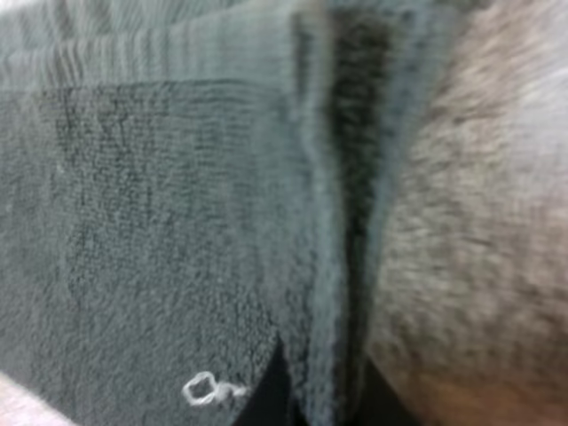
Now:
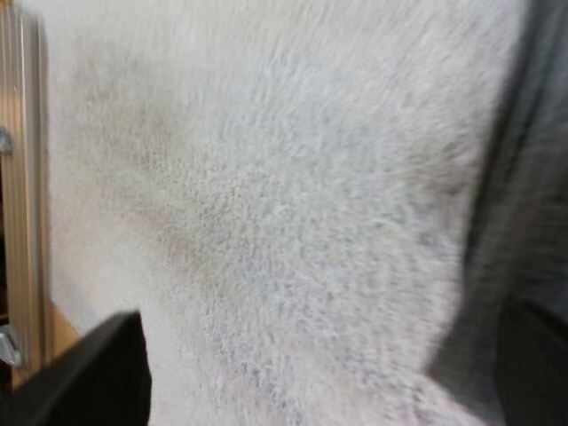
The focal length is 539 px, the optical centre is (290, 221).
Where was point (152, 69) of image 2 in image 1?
out of view
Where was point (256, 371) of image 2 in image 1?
out of view
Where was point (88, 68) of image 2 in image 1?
out of view
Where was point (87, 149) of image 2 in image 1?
out of view
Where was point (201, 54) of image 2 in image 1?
out of view
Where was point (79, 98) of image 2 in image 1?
out of view
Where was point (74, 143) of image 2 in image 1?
out of view
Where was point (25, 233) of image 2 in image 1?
out of view
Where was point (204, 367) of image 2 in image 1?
out of view
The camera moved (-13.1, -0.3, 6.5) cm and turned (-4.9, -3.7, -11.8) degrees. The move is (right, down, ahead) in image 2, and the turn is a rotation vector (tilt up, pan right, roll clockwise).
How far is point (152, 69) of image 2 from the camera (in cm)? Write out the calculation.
In image 1: out of view, so can't triangulate
Estimated depth: about 31.2 cm
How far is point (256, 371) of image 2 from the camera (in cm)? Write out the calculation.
In image 1: out of view, so can't triangulate
Estimated depth: about 28.0 cm
